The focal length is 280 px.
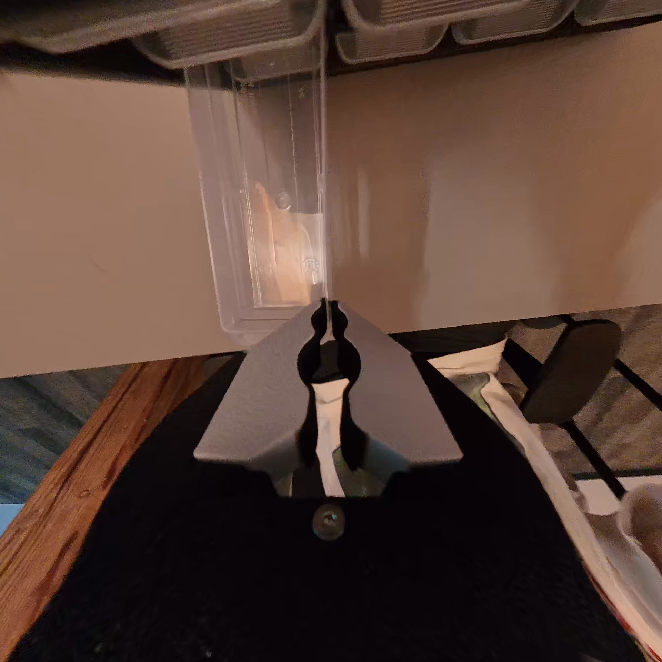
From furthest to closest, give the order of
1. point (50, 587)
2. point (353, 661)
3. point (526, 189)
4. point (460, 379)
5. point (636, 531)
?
point (50, 587), point (460, 379), point (636, 531), point (526, 189), point (353, 661)

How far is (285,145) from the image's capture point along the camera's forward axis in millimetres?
169

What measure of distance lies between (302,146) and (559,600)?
20.4cm

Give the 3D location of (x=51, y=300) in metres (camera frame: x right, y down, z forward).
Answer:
(-0.307, -0.034, 0.305)

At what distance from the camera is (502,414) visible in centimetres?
42.3

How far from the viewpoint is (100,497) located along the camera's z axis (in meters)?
0.58

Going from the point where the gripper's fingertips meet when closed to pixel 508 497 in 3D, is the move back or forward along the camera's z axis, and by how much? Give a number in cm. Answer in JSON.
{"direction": "back", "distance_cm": 9.5}

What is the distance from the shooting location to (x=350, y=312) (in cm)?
12.1

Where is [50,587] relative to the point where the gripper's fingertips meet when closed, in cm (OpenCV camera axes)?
(-47.9, 45.2, 32.2)

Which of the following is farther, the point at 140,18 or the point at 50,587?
the point at 50,587

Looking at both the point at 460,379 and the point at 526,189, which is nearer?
the point at 526,189

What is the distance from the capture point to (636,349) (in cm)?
135.8

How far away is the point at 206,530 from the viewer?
0.05 metres

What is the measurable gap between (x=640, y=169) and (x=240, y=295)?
328mm

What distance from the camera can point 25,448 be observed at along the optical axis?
199.6 cm

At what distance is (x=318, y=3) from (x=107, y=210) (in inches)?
10.34

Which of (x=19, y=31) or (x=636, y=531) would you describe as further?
(x=636, y=531)

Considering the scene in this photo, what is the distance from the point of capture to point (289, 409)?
76 mm

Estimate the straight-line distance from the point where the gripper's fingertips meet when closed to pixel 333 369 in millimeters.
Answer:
294

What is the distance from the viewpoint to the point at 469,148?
21.5 cm

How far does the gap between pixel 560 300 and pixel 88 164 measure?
1.516 ft

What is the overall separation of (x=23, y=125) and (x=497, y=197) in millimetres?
376

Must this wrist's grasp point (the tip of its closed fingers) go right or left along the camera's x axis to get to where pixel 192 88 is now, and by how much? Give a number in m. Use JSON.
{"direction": "left", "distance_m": 0.061}

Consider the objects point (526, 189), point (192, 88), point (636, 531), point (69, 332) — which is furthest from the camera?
point (69, 332)

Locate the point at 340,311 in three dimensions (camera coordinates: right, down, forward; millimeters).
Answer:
(4, -9, 124)

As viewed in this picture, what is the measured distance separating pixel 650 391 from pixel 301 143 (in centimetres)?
120.8

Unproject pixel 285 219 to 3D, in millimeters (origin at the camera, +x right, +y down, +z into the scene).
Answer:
(-29, -70, 175)
